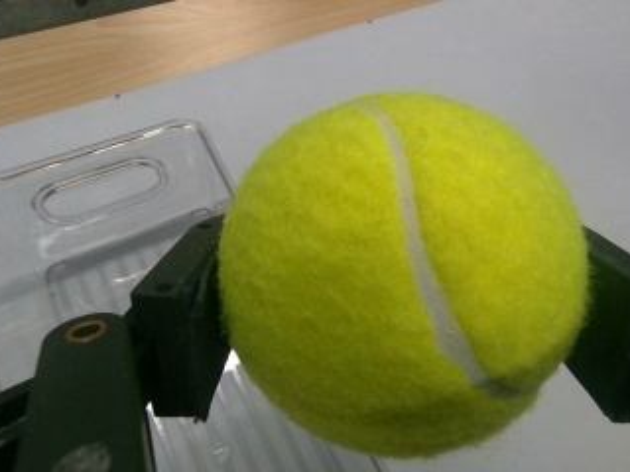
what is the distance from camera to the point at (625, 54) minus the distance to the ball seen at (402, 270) 0.301 m.
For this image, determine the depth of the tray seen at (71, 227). 0.243 m.
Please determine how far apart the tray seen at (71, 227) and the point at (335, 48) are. 0.225 m.
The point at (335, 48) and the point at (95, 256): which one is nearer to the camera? The point at (95, 256).
